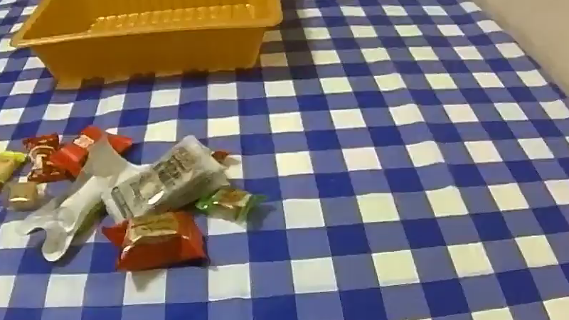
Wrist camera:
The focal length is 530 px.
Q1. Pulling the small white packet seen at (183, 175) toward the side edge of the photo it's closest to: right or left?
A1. left

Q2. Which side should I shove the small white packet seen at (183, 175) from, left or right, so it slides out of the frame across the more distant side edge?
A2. left

